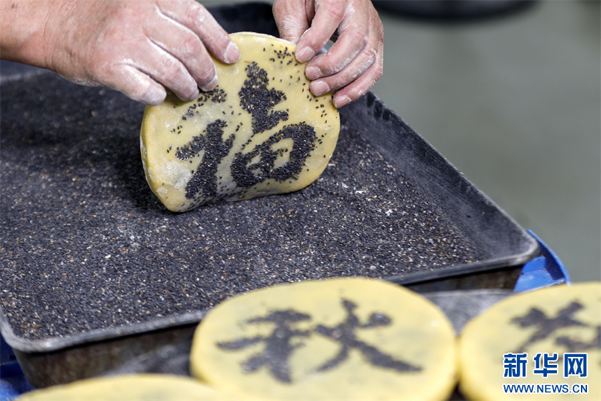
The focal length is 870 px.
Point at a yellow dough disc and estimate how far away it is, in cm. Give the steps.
Location: (240, 131)
Edge pixels: (147, 178), (331, 93)
Apparent span = sqrt((331 - 147)^2 + (178 - 93)^2) = 203 px
Real span: about 15.5 cm
Distance from the camera = focal length * real span / apparent span = 870 * 15.5 / 203 = 66.4 cm
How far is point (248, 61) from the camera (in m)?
0.636
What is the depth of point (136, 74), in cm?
59.0
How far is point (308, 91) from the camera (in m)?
0.672
